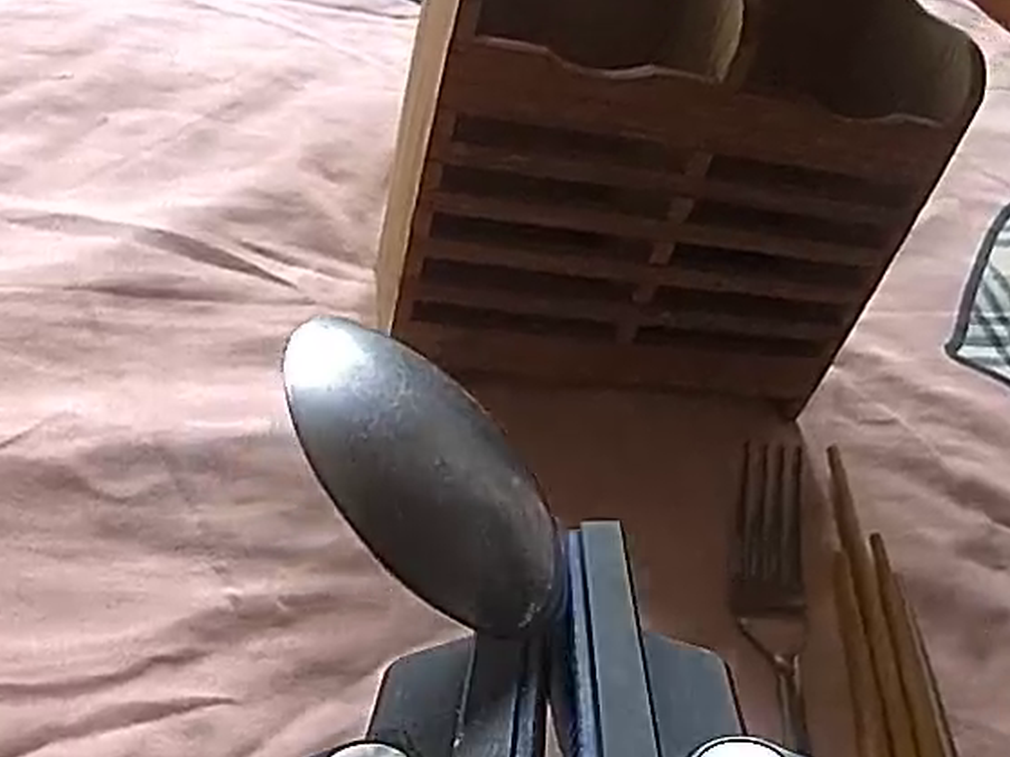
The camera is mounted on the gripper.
### How long is the spoon @ (409, 459) physically? Round it.
4 centimeters

### Which is closer: the spoon @ (409, 459), the slatted wooden utensil caddy @ (689, 109)?
the spoon

### What distance is the pink cloth @ (67, 589) from the camera at? Round it.
24 centimeters

